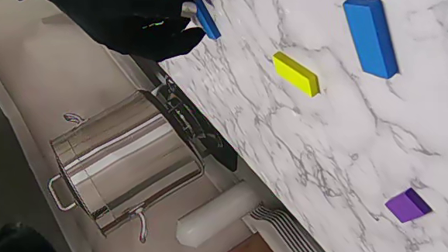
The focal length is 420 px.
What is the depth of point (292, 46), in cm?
31.1
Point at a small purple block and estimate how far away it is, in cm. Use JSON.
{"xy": [407, 205], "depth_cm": 30.5}
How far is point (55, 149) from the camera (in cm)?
91.1
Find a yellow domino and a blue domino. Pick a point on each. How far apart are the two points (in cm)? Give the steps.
Yellow domino: pixel (290, 68), depth ≈ 32.6 cm
Blue domino: pixel (362, 8), depth ≈ 20.6 cm
Difference in the image plane ≈ 0.9 cm
Depth difference = 32.6 − 20.6 = 12.0 cm
Straight-line distance = √(difference in the image plane² + depth difference²) = √(0.9² + 12.0²) = 12.0 cm
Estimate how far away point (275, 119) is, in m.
0.460
